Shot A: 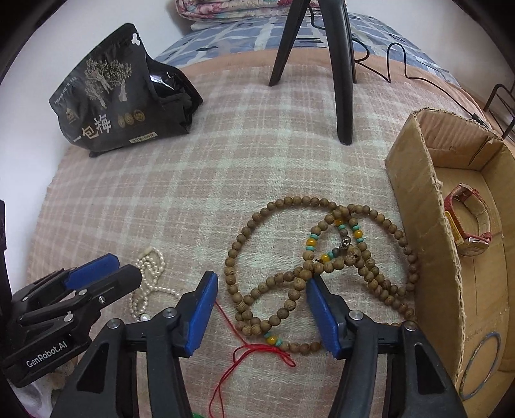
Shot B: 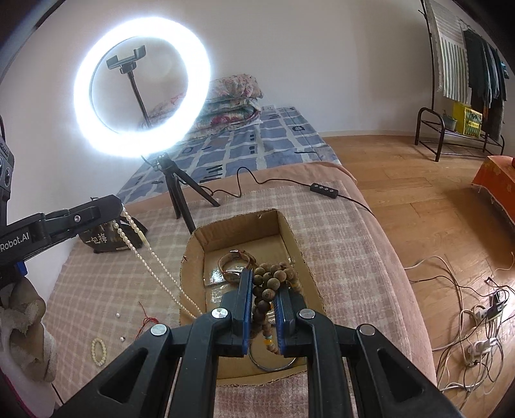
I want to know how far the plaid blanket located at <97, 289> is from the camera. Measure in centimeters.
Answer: ~35.6 cm
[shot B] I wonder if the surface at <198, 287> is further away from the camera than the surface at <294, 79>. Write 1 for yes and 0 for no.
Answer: 0
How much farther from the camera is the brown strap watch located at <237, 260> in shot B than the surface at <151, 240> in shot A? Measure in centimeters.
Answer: 19.1 cm
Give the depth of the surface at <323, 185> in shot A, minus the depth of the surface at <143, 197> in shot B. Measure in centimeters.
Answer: -51.4 cm
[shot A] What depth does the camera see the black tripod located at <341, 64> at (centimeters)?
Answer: ~11.4 cm
